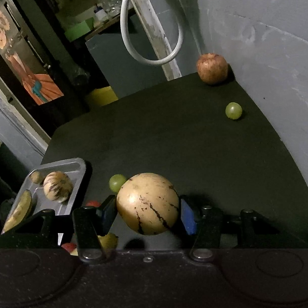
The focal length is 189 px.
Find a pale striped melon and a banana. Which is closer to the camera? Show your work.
Pale striped melon: at (148, 203), depth ≈ 12.4 cm
Banana: at (20, 211), depth ≈ 29.1 cm
Compare the depths: 12.4 < 29.1
Closer: pale striped melon
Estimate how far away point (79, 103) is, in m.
1.500
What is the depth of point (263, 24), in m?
0.140
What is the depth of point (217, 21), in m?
0.272
